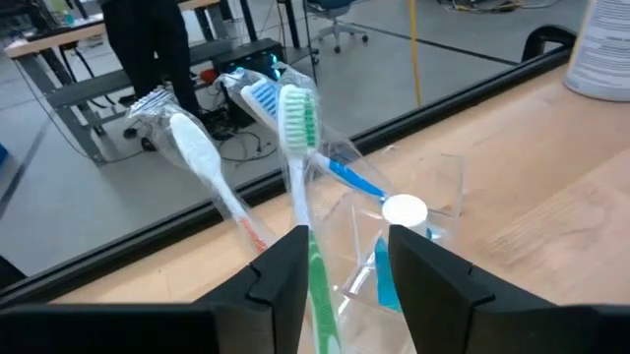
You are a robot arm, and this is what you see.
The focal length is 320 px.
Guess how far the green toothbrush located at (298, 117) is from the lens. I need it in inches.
5.3 inches
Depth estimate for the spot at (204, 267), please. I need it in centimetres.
27.6 centimetres
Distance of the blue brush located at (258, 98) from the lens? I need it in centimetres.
13.9 centimetres
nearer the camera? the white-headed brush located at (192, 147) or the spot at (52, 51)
the white-headed brush located at (192, 147)
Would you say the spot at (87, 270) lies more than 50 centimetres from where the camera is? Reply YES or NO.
NO
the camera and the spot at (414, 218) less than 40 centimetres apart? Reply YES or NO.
YES
